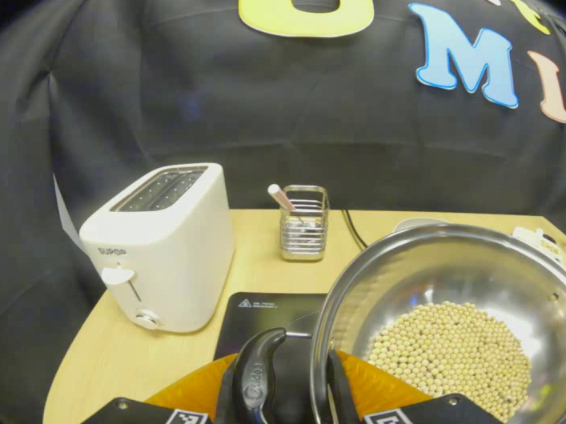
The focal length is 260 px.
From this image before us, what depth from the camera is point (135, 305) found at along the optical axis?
23.7cm

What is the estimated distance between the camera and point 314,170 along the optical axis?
610 millimetres

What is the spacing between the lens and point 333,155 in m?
0.592

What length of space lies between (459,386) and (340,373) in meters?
0.142

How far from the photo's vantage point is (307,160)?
59.8 cm

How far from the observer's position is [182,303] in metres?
0.249

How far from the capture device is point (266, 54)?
1.524 feet

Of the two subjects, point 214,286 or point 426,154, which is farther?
point 426,154

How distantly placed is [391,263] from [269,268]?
262mm

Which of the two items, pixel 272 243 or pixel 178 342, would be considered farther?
pixel 272 243

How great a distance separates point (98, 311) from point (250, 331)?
251 millimetres

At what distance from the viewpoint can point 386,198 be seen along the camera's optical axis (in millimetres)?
654

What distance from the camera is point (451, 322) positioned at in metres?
0.186

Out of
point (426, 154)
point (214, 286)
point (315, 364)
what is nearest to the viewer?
point (315, 364)

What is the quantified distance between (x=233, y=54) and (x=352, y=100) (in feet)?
0.967

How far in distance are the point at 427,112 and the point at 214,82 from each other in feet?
1.678

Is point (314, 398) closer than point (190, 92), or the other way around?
point (314, 398)

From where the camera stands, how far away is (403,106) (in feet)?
1.719

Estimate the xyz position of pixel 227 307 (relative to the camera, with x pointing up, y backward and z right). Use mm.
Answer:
(-125, -273, -65)

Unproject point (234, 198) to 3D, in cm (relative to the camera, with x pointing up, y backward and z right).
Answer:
(3.9, -64.0, -12.2)

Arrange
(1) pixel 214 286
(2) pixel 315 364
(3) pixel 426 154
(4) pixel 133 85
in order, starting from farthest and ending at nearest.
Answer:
(3) pixel 426 154 → (4) pixel 133 85 → (1) pixel 214 286 → (2) pixel 315 364

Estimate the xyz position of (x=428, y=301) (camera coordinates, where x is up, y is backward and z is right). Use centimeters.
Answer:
(-9.9, -21.1, 14.6)

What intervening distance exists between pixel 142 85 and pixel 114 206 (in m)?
0.433
